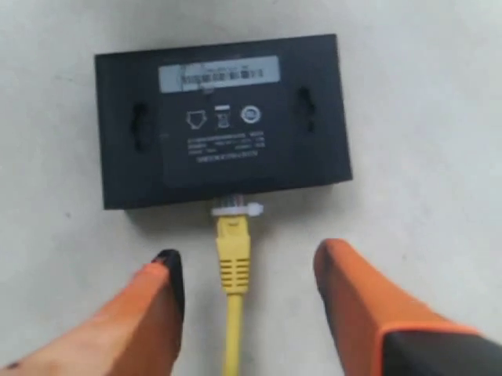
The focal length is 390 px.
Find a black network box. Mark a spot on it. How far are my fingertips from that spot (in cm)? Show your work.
Where the fingertips would meet: pixel (254, 281), depth ≈ 12.0 cm
Black network box: pixel (208, 121), depth ≈ 13.1 cm
Forward = object depth - fingertip depth = 13.1 - 12.0 = 1.1 cm
Right of the fingertips ≈ -1.6 cm
Down from the fingertips ≈ -5.1 cm
Straight-line distance = sqrt(forward^2 + right^2 + down^2) = sqrt(1.1^2 + (-1.6)^2 + (-5.1)^2) = 5.5 cm
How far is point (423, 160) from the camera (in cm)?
15.6
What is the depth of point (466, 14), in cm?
16.8
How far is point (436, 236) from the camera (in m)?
0.153
